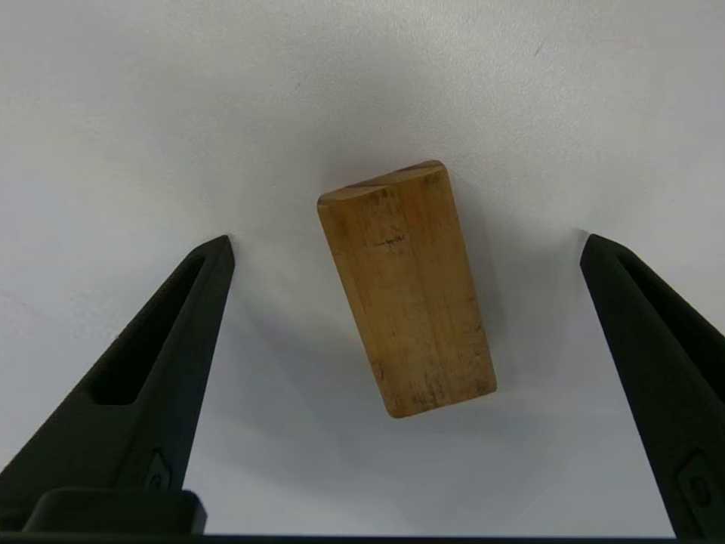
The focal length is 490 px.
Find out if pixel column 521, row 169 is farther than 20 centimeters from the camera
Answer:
No
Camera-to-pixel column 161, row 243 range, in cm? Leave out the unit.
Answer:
13.5
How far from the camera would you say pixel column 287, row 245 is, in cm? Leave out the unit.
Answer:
13.7
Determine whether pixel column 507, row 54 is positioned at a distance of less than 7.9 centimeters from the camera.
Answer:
No
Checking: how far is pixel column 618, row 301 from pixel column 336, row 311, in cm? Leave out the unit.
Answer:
7.4
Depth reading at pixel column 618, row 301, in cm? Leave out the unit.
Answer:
11.2
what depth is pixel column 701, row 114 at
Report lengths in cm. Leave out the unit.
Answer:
13.2
